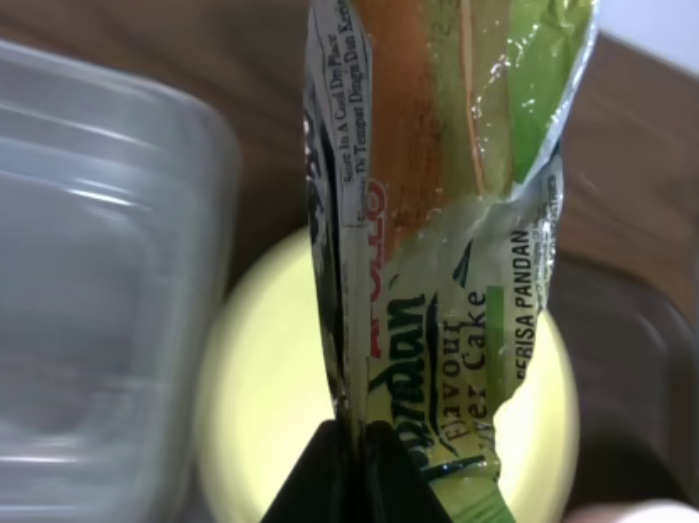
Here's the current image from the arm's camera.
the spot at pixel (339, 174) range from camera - 3.8in
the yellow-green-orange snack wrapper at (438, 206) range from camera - 4.0in
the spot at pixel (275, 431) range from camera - 9.8in
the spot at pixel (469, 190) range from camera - 4.0in
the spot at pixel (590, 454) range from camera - 12.1in
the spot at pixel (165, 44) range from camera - 10.4in
